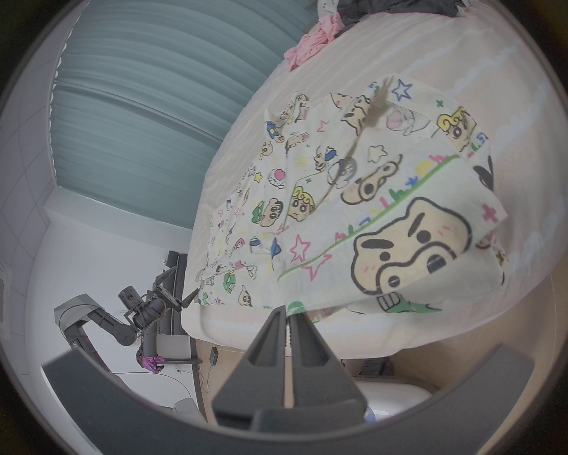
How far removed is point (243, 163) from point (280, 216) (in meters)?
0.343

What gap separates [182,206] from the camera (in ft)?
6.385

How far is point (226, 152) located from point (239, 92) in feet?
2.685

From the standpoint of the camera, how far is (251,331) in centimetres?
21.5

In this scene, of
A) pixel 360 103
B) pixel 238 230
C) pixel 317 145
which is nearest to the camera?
pixel 360 103

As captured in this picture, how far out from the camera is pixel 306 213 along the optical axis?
0.182 m

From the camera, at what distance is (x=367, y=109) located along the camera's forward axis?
0.405 ft

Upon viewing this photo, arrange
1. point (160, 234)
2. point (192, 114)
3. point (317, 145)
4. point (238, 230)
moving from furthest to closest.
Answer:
1. point (160, 234)
2. point (192, 114)
3. point (238, 230)
4. point (317, 145)

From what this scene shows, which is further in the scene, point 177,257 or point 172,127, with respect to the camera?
point 177,257

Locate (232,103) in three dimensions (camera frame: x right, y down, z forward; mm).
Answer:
(-471, -1139, 1127)

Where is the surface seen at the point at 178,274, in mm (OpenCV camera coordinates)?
(-1500, 670, 1865)

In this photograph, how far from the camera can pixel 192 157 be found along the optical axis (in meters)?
1.443

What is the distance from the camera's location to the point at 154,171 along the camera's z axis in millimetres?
1402

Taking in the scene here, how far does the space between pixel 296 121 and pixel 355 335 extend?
33.9 centimetres

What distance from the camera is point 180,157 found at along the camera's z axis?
139.4cm

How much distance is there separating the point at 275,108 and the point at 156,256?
8.046 ft

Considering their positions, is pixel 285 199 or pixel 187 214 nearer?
pixel 285 199

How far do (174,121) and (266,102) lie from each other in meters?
1.228

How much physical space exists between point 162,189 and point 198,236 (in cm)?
151.6

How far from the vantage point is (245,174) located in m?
0.376

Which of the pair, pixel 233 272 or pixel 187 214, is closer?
pixel 233 272

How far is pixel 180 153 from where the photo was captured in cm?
135.6

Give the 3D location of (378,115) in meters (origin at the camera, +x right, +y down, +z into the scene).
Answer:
(0.107, -0.126, 0.132)
